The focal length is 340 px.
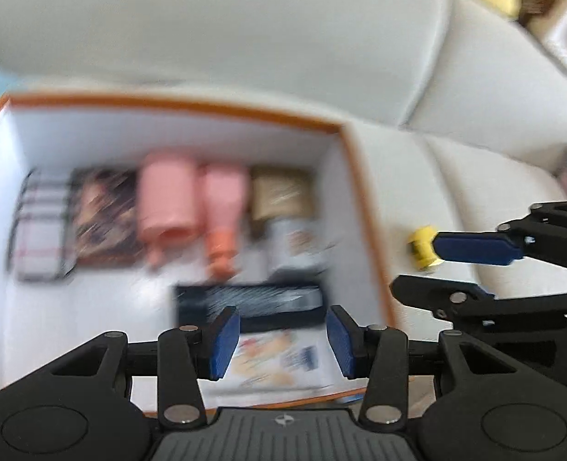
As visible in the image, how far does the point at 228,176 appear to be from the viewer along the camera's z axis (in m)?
0.307

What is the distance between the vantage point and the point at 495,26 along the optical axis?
20.12 inches

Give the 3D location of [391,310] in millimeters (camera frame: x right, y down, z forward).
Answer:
(76, 57, 232)

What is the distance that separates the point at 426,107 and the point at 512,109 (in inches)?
11.18

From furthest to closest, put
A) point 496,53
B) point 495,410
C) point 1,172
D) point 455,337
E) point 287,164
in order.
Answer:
point 496,53, point 287,164, point 1,172, point 455,337, point 495,410

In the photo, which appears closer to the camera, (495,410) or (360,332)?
(495,410)

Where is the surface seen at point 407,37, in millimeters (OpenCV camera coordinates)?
(210, -329, 493)

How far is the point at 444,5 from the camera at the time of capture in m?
0.464

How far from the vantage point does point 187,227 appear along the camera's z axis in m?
0.276

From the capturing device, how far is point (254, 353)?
27.2 centimetres

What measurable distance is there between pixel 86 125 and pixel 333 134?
0.701ft

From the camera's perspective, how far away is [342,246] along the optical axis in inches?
11.20

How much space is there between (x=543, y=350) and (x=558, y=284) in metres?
0.580

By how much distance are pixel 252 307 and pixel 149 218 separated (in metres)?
0.112

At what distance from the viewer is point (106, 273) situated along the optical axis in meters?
0.265

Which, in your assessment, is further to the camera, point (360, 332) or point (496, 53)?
point (496, 53)

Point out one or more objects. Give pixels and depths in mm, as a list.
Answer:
- tan packet (279, 194): 316 mm
- dark patterned case (103, 217): 264 mm
- black tube (247, 302): 284 mm
- orange-rimmed white box (172, 107): 250 mm
- checked case (40, 230): 238 mm

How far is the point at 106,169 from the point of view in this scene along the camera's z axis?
0.283m
